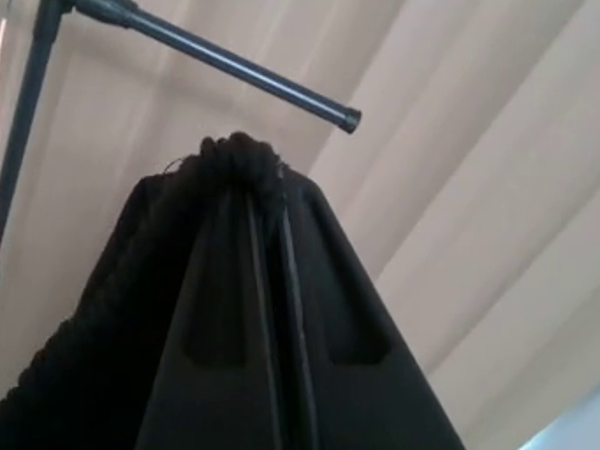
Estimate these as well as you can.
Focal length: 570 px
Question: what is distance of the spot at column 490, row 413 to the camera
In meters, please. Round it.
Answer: 1.13

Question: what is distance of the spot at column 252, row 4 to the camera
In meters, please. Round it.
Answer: 0.75

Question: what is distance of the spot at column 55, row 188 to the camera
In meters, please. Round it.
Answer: 0.89

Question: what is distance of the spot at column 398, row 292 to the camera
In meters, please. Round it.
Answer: 0.98

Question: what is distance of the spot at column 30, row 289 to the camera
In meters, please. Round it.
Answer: 1.01

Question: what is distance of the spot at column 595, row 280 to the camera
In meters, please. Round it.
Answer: 0.95

